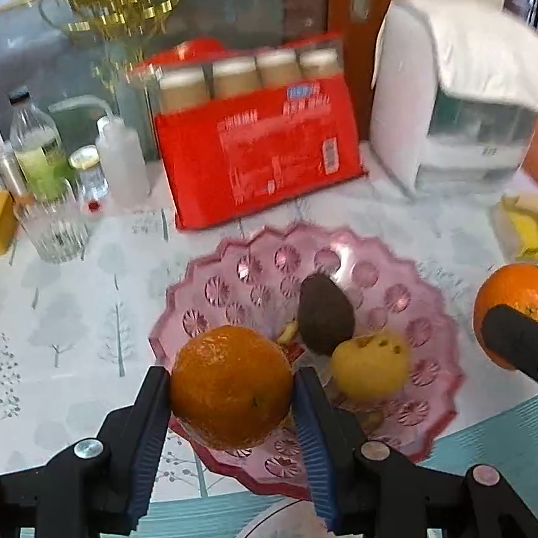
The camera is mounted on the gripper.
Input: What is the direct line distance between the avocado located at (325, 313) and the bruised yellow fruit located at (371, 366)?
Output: Looks like 0.07 meters.
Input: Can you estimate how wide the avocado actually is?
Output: About 0.06 meters.
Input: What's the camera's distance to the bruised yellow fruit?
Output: Its depth is about 0.29 meters.
